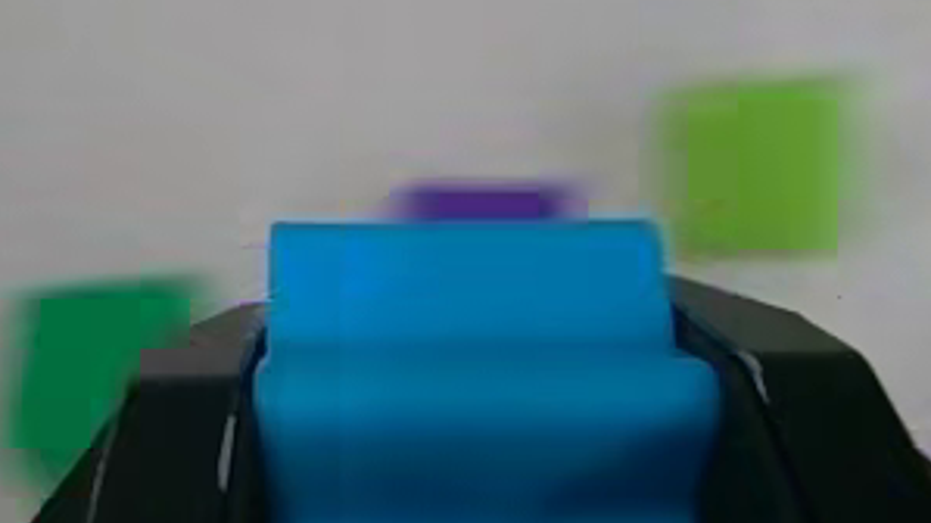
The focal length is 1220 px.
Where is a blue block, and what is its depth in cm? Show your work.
Pixel: (487, 452)
Edge pixels: (267, 461), (709, 451)
Apparent span = √((709 - 267)² + (461 - 451)²) = 442 px
Actual span ≈ 2.8 cm
Distance = focal length · actual span / apparent span = 1220 · 2.8 / 442 = 7.7 cm
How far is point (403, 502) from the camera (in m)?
0.075
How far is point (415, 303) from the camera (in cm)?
8.0
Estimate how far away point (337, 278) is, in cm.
8.0
